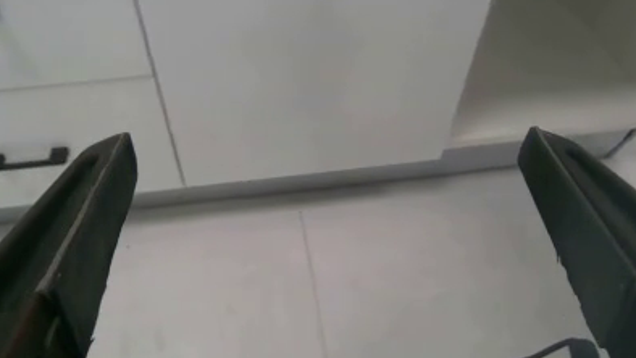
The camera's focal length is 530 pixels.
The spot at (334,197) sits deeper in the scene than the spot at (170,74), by 29.5 centimeters.
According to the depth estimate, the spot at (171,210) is 87.3 centimeters from the camera.
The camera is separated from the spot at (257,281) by 80.0 centimeters.
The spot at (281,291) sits 79.2 centimeters from the camera.
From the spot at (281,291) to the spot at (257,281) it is 4.0 centimeters.
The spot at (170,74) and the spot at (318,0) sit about 18.9 centimeters from each other.
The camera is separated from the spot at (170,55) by 58.3 centimeters.
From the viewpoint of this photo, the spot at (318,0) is 56.3 centimeters away.
